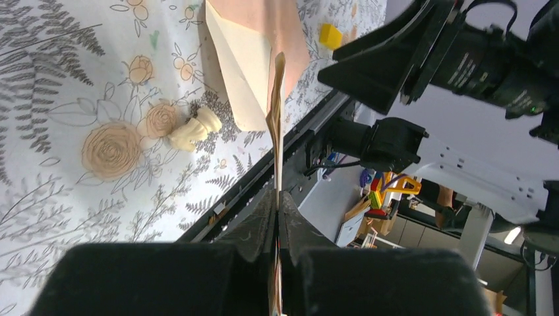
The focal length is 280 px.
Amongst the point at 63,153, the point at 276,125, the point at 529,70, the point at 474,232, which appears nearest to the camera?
the point at 276,125

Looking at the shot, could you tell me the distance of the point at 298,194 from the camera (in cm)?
48.2

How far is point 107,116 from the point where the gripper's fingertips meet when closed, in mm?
122

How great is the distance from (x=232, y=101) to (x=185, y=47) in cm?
5.5

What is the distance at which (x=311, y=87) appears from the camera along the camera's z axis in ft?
1.370

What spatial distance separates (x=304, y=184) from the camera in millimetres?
494

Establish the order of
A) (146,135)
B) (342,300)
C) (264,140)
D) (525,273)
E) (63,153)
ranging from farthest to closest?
(525,273) > (264,140) > (146,135) > (63,153) > (342,300)

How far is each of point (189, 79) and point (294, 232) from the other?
0.588ft

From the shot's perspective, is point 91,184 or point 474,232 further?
point 474,232

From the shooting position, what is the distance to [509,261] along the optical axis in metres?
4.760

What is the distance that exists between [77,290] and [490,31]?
1.073 ft

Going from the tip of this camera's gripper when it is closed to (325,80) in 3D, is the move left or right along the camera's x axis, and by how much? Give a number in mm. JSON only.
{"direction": "right", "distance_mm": 46}

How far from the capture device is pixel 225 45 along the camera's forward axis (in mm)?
246

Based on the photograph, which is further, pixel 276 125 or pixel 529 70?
pixel 529 70

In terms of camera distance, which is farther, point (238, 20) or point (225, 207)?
point (225, 207)

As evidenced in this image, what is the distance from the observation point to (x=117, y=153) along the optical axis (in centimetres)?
19.2

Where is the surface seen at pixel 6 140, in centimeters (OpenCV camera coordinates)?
(-13.7, -1.0, 14.0)

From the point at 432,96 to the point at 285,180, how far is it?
1.662 ft

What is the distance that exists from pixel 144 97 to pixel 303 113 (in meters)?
0.260

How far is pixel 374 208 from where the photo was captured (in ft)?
3.405

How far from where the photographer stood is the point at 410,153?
0.437 meters

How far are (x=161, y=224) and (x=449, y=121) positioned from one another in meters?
0.729

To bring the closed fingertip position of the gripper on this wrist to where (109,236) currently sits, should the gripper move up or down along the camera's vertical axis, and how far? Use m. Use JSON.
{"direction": "down", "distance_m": 0.036}

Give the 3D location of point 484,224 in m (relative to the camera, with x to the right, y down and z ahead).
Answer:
(0.666, 0.207, 0.918)

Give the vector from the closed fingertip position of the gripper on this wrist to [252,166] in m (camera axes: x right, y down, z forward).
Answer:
(-0.032, -0.012, 0.192)

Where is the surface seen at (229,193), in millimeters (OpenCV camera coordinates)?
(-58, 36, 319)

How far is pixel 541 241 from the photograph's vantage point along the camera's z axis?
1.388 ft
